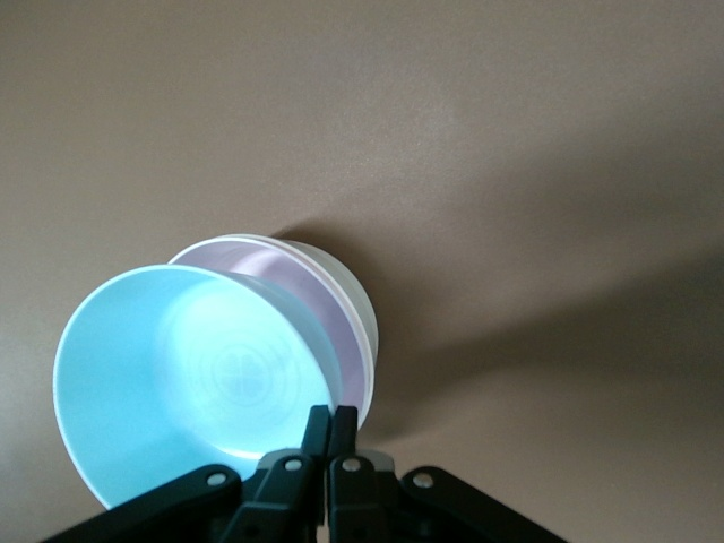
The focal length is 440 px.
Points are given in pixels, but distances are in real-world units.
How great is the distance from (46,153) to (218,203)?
0.127m

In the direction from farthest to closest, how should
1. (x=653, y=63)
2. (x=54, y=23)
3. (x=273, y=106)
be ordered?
(x=54, y=23) → (x=273, y=106) → (x=653, y=63)

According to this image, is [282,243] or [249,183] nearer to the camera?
[282,243]

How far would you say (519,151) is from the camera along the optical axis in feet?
0.626

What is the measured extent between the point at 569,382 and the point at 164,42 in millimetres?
268

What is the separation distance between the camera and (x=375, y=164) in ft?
0.693

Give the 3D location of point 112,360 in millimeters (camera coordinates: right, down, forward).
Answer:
(-106, 37, 182)

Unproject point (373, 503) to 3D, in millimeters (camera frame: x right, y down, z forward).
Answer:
(2, 51, 97)

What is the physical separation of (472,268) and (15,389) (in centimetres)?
35.2

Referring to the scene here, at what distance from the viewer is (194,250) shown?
222 mm

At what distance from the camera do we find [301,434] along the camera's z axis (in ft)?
0.652

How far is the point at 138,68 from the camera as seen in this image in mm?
238

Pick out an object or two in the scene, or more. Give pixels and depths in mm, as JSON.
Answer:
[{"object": "pink bowl", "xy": [333, 310], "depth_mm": 205}, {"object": "white bowl", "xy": [345, 292], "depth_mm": 198}]

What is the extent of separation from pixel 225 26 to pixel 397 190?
12.0 cm

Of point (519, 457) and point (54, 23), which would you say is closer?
point (519, 457)

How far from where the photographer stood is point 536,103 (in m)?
0.184

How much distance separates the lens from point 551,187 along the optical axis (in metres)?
0.190

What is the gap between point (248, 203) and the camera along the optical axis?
0.236 metres
